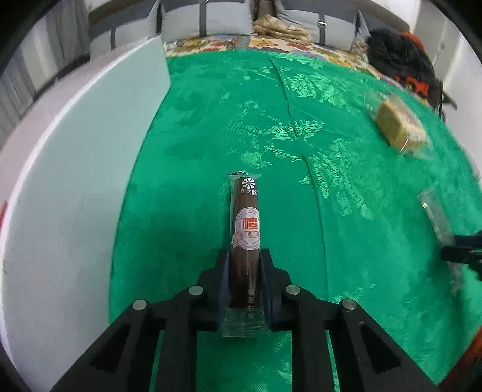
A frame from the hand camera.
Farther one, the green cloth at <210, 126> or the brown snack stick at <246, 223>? My answer is the green cloth.
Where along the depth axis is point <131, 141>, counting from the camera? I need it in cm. 15.4 centimetres from the camera.
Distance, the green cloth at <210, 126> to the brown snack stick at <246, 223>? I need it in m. Best guess: 0.123 metres.
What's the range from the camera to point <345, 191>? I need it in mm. It's 154 millimetres away.
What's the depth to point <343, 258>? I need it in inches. It's roughly 5.0 inches from the lens.
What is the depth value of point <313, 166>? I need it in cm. Around 16.6 centimetres.
